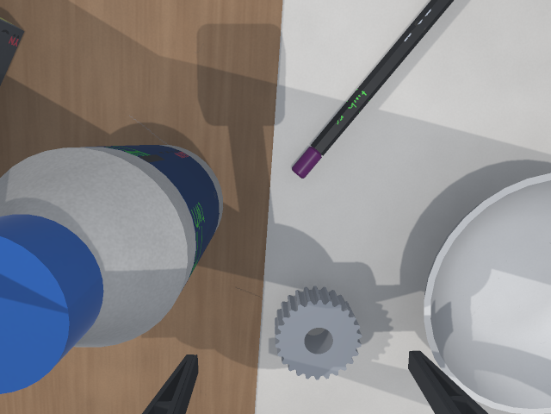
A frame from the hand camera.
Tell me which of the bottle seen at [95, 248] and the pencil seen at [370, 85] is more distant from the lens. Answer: pencil
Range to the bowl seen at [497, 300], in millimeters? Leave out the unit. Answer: 181
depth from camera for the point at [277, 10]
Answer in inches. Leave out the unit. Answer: 6.2
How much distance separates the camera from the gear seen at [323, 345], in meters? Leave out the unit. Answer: 0.176
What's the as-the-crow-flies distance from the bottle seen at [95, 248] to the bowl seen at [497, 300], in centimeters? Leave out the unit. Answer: 18.9
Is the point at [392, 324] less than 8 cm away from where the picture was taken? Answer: no
